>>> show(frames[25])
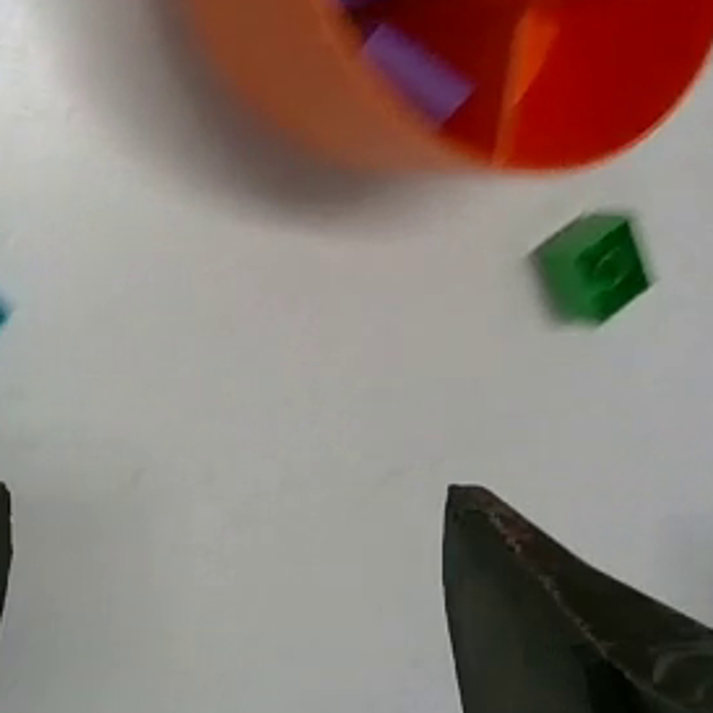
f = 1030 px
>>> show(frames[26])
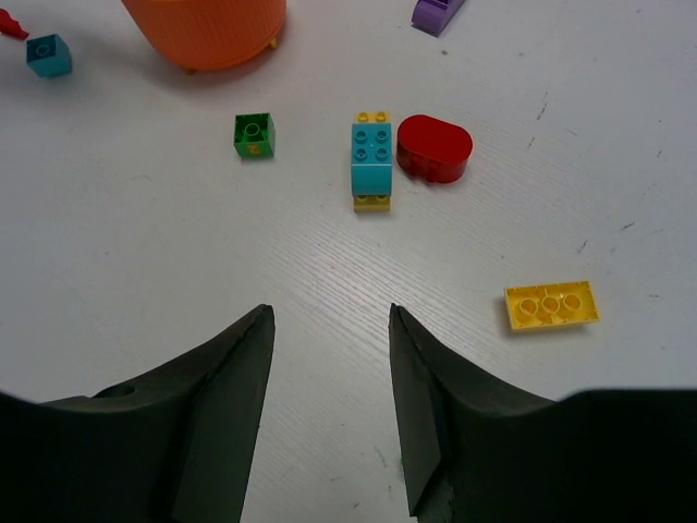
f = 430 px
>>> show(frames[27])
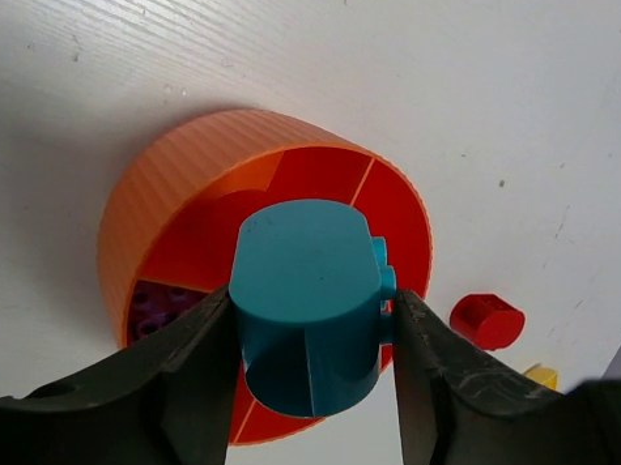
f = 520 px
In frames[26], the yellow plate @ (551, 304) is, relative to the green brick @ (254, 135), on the right.
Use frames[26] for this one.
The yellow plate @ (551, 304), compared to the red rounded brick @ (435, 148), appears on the right side in the image.
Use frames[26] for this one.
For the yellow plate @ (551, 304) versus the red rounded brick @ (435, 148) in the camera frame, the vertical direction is down.
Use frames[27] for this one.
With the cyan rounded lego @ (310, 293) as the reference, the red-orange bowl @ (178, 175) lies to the left in the picture.
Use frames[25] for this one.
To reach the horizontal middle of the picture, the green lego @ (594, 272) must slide left.
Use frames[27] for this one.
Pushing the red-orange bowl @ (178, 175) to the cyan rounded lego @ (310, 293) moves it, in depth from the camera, closer
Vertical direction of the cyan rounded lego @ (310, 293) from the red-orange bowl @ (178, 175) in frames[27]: down
